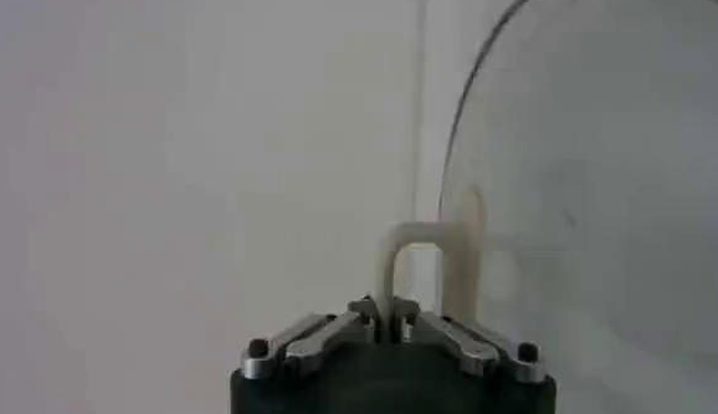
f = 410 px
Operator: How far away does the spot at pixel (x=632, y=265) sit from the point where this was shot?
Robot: Approximately 7.1 inches.
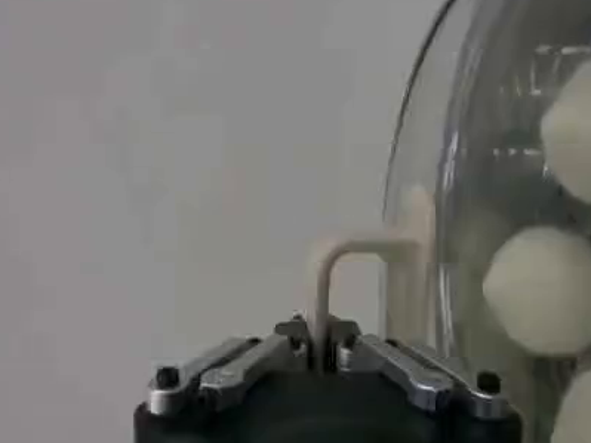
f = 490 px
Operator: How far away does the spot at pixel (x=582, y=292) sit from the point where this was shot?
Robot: Approximately 10.4 inches.
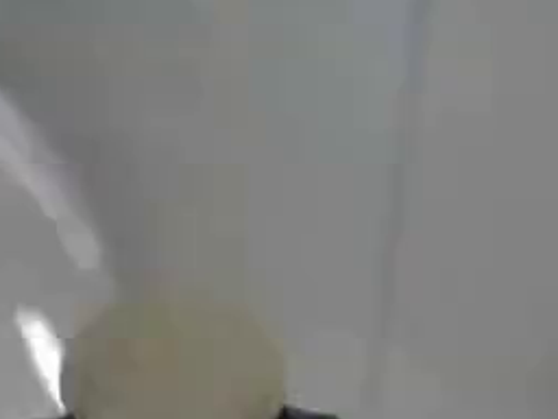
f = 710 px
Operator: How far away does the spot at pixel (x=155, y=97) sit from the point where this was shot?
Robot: Approximately 13.9 inches.
